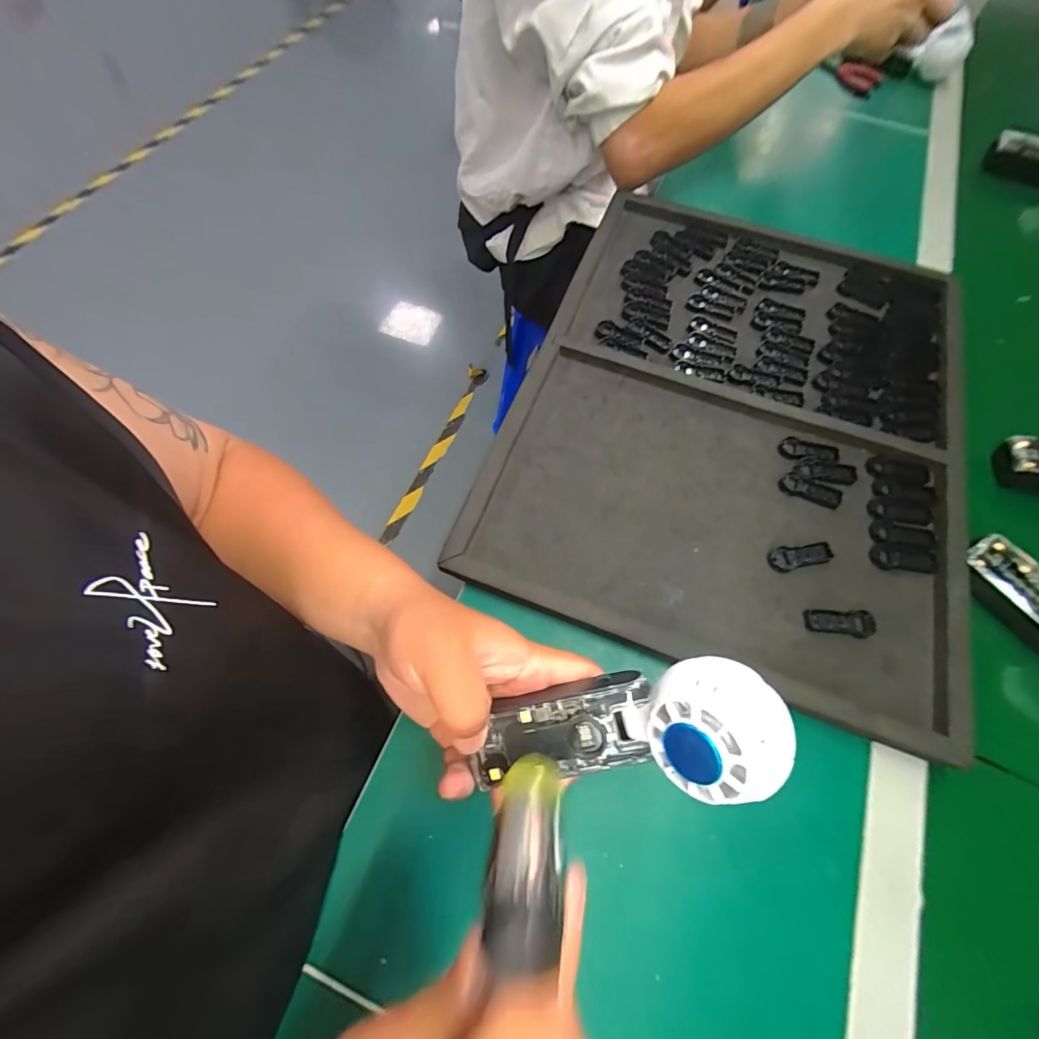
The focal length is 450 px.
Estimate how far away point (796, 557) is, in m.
0.39
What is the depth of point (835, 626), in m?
0.37
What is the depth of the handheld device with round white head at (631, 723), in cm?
23.3
